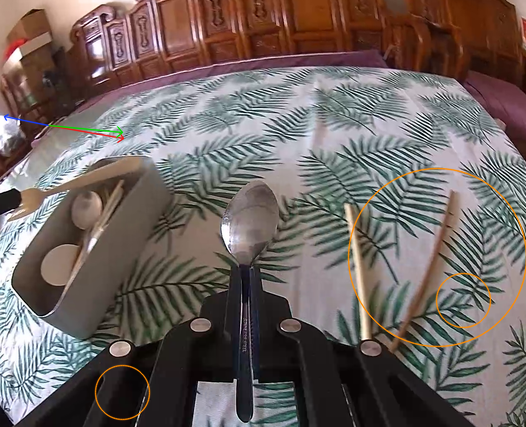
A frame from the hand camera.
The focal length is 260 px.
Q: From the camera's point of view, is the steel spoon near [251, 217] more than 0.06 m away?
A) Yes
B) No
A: A
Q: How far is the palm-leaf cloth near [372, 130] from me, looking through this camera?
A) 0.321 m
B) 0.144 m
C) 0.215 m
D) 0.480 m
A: A
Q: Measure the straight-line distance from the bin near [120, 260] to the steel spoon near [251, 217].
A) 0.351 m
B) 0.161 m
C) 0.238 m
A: B
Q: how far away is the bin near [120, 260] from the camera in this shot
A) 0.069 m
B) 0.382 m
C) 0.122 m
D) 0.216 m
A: D
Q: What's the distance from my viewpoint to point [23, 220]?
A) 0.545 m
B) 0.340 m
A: B
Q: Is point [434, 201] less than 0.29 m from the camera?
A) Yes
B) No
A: A
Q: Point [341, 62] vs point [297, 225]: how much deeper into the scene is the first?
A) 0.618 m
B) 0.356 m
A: A
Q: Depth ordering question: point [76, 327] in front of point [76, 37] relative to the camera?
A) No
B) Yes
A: B
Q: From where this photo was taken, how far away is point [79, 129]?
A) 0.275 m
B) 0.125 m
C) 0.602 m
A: C
